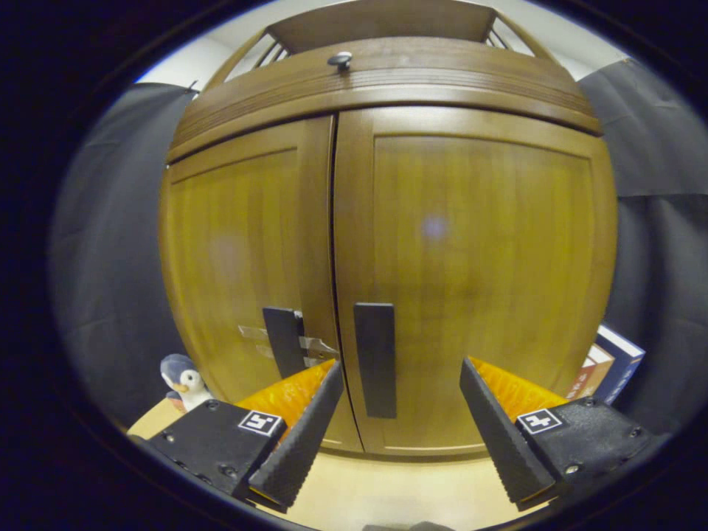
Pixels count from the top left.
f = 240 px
1. The point at (555, 262) to the point at (525, 422), how far (centimeters)?
17.1 centimetres
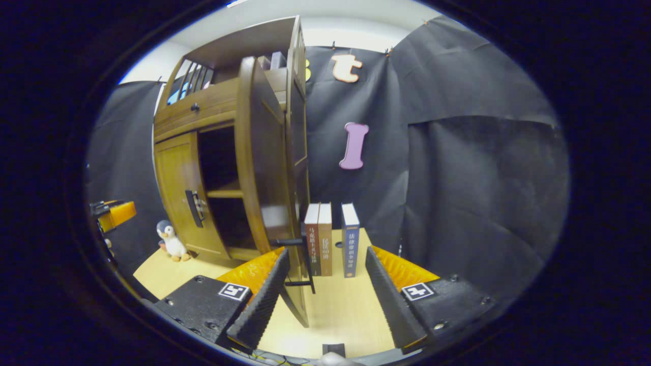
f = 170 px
2. The point at (272, 80) to the point at (344, 119), how far (centimeters)?
60.9 centimetres
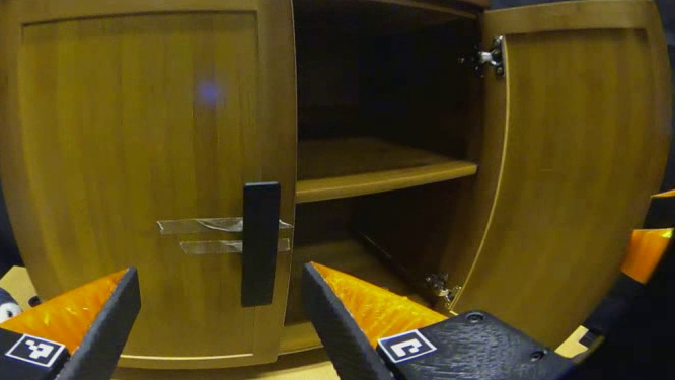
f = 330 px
3. The point at (142, 17) to the point at (198, 204), how far (centimeters)?
18.4 centimetres
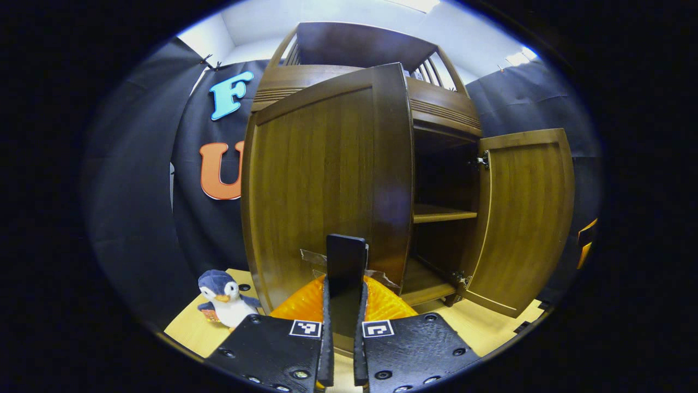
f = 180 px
4. The point at (318, 257) to the point at (440, 154), how far (centimeters)?
54.1 centimetres
